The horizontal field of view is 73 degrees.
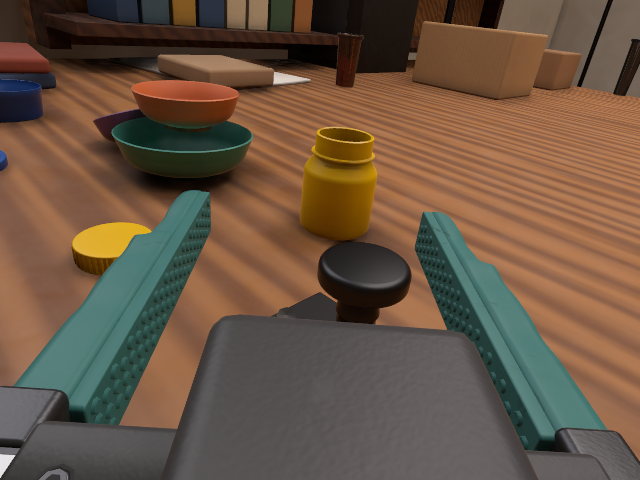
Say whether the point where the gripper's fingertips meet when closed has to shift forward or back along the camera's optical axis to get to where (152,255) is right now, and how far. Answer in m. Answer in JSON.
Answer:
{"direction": "back", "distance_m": 0.051}

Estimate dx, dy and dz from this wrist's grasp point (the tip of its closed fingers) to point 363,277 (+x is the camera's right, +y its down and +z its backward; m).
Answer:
(0.021, 0.024, -0.021)

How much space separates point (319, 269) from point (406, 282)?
1.56 inches

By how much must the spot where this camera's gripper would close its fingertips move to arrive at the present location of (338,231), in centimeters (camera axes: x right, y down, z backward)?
(1.8, 0.0, -21.1)

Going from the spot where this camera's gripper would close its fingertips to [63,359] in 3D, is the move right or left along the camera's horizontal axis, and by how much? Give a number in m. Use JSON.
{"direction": "left", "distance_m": 0.047}

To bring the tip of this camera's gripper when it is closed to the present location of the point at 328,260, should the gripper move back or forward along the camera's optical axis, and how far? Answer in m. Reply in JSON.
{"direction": "forward", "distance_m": 0.030}

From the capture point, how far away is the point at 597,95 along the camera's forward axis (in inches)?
63.78

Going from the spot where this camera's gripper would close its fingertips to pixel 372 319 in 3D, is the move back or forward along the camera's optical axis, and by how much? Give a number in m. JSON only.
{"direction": "forward", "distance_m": 0.038}

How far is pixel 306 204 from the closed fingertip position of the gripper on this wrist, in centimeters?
21.7

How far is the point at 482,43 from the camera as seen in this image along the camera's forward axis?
122.5 cm

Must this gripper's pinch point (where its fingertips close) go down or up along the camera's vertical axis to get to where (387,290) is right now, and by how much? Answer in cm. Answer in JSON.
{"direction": "down", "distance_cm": 2.9}

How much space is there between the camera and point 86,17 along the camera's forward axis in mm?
1021

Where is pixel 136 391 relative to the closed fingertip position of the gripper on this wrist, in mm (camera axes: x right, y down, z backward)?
(-92, 85, -53)

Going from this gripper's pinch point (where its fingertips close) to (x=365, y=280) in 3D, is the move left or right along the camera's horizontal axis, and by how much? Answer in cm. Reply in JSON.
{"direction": "right", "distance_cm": 2.1}

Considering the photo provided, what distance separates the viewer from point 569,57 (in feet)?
5.209

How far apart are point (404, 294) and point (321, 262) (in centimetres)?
4.0

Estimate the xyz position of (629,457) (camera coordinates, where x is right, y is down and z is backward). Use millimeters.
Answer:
(53, 37, -74)

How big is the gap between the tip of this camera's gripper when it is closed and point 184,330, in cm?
14.1

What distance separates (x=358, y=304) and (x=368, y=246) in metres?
0.038

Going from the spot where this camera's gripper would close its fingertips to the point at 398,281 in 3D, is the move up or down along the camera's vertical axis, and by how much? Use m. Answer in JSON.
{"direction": "down", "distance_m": 0.026}
